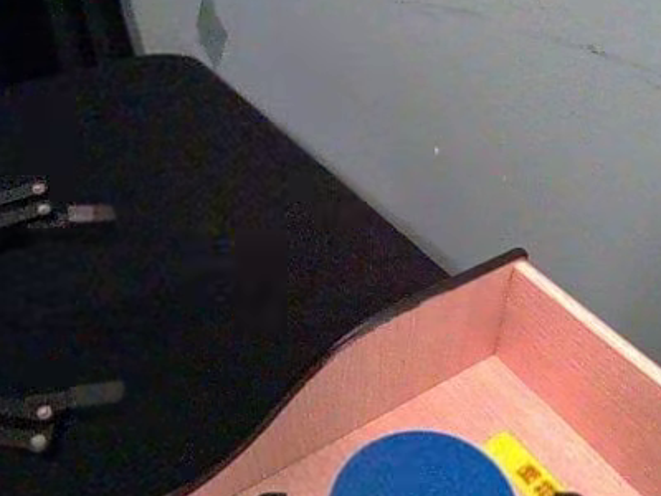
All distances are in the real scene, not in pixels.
- distance between the spot at (341, 114) and the spot at (271, 207): 3.5 inches
- the spot at (180, 111) camera distance: 24.8 inches
- the spot at (341, 114) minus the spot at (466, 210) depth: 3.7 inches
- depth reading for the spot at (9, 495): 12.9 inches
- which farther the spot at (223, 57) or the spot at (271, 207): the spot at (223, 57)
- the spot at (118, 339) camera distance: 16.2 inches
- distance between the spot at (180, 111) and the spot at (466, 210): 12.7 inches
- measured distance the spot at (9, 495) to the spot at (118, 339): 4.3 inches
